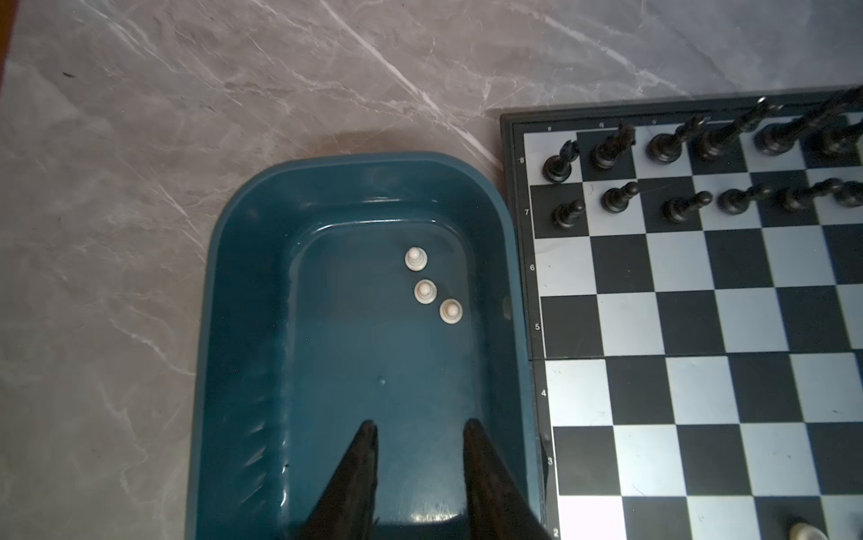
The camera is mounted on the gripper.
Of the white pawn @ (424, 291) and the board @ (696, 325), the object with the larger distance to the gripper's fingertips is the board.
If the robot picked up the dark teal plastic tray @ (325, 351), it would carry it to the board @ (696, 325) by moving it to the right in the frame.
